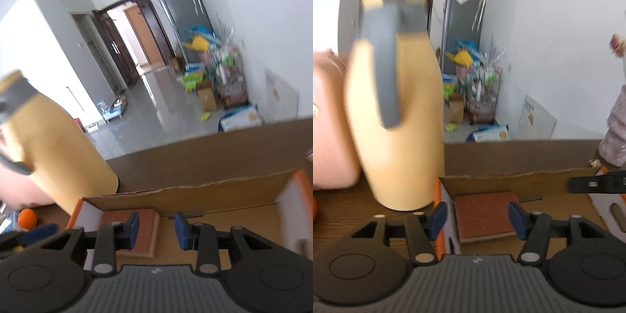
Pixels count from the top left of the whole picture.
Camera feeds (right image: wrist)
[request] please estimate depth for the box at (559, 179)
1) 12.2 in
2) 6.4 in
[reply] 1
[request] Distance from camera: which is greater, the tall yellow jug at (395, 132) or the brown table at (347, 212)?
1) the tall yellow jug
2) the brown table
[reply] 2
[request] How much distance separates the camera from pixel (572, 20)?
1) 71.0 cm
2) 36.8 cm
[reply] 1
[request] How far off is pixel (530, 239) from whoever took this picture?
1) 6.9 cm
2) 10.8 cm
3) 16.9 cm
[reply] 1
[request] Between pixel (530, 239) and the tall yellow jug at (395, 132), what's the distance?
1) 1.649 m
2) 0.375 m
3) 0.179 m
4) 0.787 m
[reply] 3
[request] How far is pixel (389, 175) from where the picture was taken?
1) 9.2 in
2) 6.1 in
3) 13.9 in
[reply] 1
